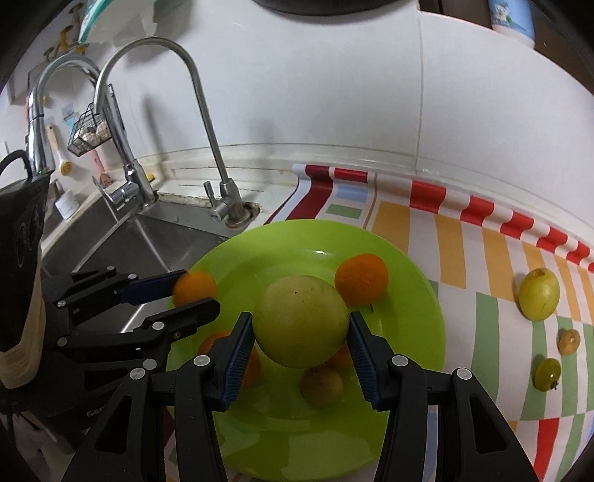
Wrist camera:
What distance separates the blurred orange near (195, 287) from the camera? Answer in meters. -> 0.15
How far into the scene is the lime green plate near (297, 244), counting from the camera? Answer in meters. -> 0.22
Tell me which of the large yellow-green fruit near (300, 320) and the mat near (452, 252) sits nearer to the lens. -> large yellow-green fruit
Determine whether the point at (183, 294) is positioned at a distance of less than 0.3 metres from the camera. (yes/no) -> Yes
Roughly how far is the large yellow-green fruit near (300, 320) from the lime green plate near (297, 244) in the actual scene? Answer in meters. -> 0.13
Please determine how far apart the blurred orange near (195, 287) and the mat near (452, 252) are. Answer in meters. -> 0.24
what is distance of the small brownish fruit near (320, 386) to the camera
Answer in meters. -> 0.11
Ranking the point at (314, 260) and the point at (338, 207) by distance from the camera, which comes out farther? -> point at (338, 207)
